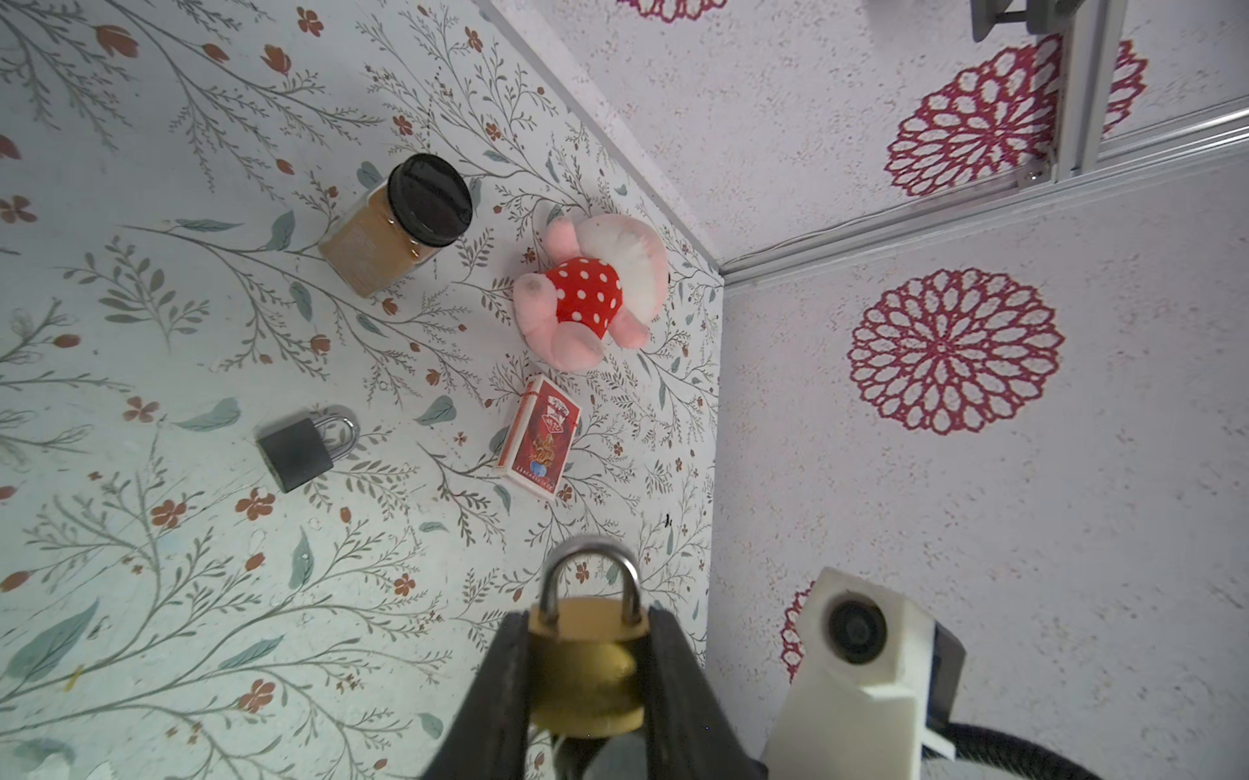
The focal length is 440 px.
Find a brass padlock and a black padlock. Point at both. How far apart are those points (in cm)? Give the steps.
Brass padlock: pixel (587, 635), depth ≈ 8.2 cm
Black padlock: pixel (301, 459), depth ≈ 25.5 cm
Offset across the image ≈ 16.6 cm
Depth offset = 25.5 − 8.2 = 17.3 cm
Straight-line distance = √(offset across the image² + depth offset²) = √(16.6² + 17.3²) = 24.0 cm
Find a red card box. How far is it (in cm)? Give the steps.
Location: (544, 426)
Edges: (523, 487), (560, 388)
Size in pixels = √((560 − 523)² + (487 − 388)²) = 106 px
Actual size ≈ 8.9 cm
Depth = focal length × actual size ÷ size in pixels = 440 × 8.9 ÷ 106 = 36.9 cm
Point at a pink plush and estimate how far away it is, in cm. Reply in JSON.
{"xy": [600, 294], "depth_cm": 38.7}
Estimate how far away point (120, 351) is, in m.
0.213
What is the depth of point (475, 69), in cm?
39.4
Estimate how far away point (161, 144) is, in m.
0.232
